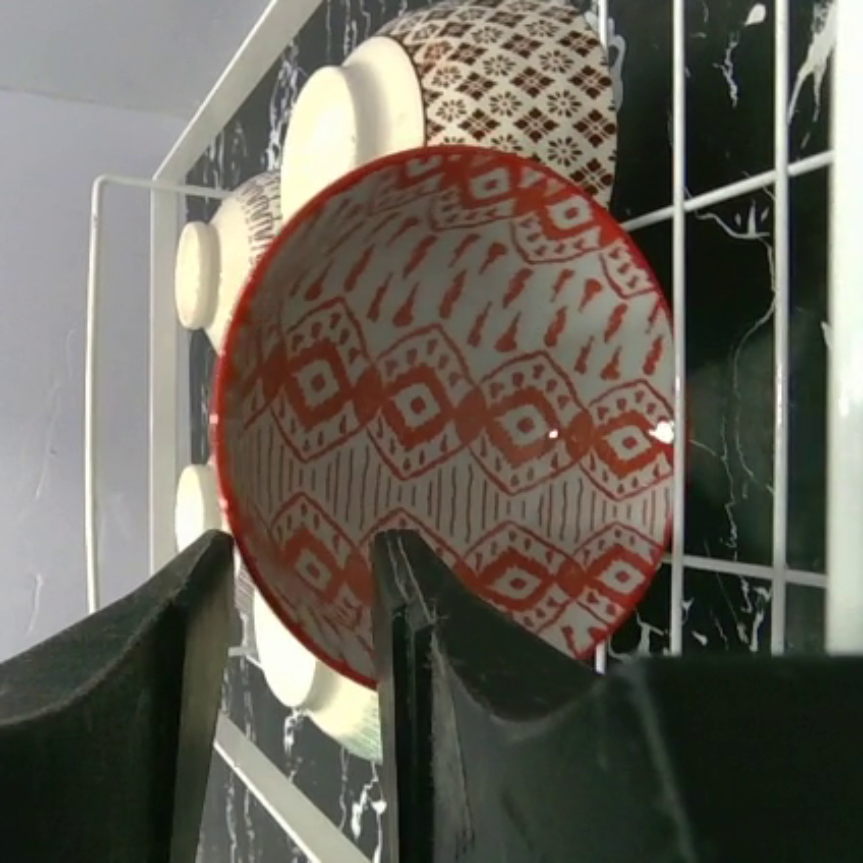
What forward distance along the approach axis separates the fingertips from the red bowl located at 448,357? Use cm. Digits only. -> 7.1
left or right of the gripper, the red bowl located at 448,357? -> right
